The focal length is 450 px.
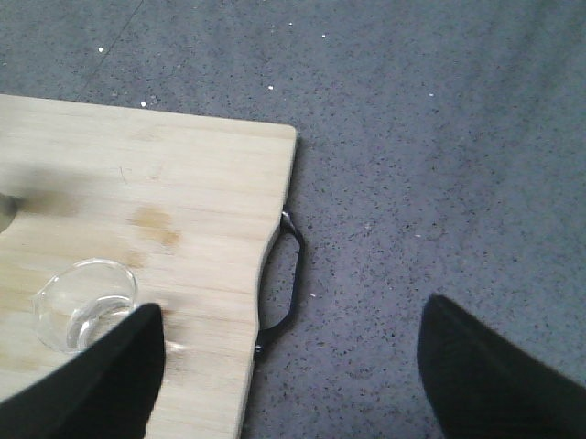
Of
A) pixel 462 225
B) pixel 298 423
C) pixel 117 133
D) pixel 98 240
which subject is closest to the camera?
pixel 298 423

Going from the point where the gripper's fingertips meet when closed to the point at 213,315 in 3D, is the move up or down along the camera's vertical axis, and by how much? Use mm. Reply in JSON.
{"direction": "down", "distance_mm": 33}

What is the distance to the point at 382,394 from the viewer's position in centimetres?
26.8

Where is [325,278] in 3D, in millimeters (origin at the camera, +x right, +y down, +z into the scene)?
(20, 48, 313)

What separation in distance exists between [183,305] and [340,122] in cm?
21.8

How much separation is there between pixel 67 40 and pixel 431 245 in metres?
0.424

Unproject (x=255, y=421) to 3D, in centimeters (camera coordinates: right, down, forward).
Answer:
(-2.3, 12.1, 25.9)

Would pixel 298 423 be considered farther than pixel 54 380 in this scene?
Yes

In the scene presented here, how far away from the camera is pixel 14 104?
1.279ft

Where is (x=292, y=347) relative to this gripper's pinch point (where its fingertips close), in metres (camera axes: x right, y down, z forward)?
(-0.003, 0.056, 0.167)

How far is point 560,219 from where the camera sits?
13.58 inches

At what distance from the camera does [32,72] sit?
1.460 feet

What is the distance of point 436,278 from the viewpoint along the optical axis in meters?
0.314

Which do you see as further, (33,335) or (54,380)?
(33,335)

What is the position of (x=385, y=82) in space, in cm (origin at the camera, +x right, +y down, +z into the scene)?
(8.7, -12.5, 44.1)

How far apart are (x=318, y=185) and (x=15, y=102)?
0.894 feet

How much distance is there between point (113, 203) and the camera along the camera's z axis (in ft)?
1.079

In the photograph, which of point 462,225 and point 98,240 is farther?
point 462,225

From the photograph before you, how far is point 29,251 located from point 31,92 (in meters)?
0.197

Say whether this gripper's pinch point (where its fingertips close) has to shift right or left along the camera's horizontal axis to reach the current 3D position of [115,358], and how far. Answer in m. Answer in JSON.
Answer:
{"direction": "left", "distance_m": 0.035}

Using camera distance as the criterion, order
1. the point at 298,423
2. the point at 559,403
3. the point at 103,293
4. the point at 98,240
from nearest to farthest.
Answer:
the point at 559,403, the point at 298,423, the point at 103,293, the point at 98,240

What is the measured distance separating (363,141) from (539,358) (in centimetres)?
21.1

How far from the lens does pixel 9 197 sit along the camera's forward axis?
0.331 m

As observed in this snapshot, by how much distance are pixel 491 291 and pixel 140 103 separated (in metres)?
0.337

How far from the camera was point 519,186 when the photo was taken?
1.194 feet

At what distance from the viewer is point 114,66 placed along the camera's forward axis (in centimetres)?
45.2

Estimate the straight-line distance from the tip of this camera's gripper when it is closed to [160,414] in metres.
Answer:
0.167
